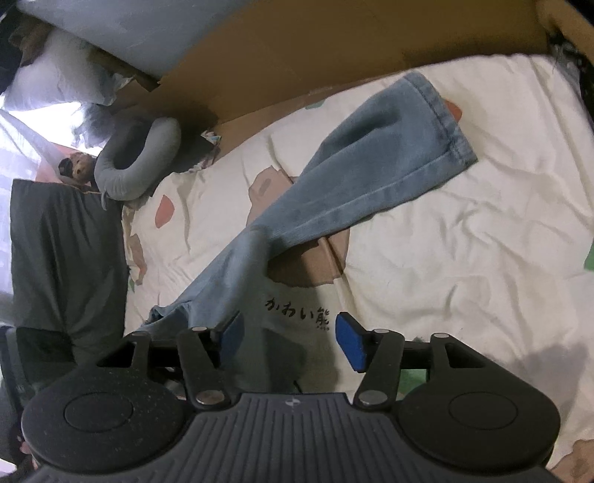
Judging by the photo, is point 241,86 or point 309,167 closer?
point 309,167

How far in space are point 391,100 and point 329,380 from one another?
1.026 feet

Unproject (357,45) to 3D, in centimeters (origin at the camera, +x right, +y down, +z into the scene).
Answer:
(9.0, -31.6, 32.2)

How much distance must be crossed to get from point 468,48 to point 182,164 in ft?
2.07

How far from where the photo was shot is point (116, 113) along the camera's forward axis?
586 millimetres

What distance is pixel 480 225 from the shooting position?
22.6 centimetres

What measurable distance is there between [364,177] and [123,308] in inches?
29.80

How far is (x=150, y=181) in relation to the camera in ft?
1.97

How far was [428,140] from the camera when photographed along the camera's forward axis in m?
0.25

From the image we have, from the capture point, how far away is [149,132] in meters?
0.59

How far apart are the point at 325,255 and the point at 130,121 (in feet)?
2.31

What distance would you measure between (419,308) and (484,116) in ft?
0.75

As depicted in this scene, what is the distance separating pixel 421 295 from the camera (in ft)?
0.82

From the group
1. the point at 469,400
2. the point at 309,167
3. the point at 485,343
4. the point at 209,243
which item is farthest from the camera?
the point at 209,243

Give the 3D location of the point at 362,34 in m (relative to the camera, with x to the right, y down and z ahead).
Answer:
(0.092, -0.317, 0.297)

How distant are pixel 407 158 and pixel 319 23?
0.810 ft

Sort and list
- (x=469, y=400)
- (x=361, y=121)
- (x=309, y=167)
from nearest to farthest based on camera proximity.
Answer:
1. (x=469, y=400)
2. (x=361, y=121)
3. (x=309, y=167)

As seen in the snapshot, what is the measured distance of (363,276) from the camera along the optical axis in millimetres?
296

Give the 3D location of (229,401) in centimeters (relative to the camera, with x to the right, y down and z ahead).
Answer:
(-1.6, 3.3, 5.7)

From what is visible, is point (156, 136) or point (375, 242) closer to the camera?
point (375, 242)

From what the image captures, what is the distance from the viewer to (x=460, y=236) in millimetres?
238

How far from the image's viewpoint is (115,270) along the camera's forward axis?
0.68 metres
